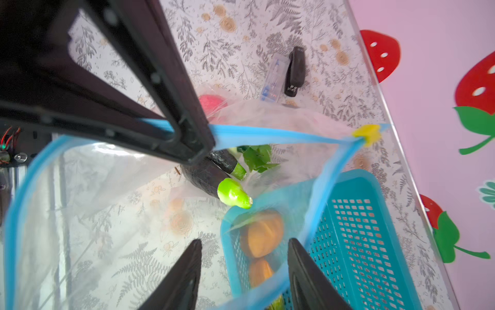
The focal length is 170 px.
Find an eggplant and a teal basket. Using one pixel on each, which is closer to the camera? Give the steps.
Eggplant: pixel (207, 177), depth ≈ 22.2 cm
Teal basket: pixel (354, 250), depth ≈ 33.0 cm
Compare the depths: 22.2 < 33.0
Closer: eggplant
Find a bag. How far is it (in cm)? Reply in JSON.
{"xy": [86, 231], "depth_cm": 29.8}
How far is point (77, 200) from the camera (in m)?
0.305
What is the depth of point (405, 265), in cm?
26.5
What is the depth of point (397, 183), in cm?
41.4
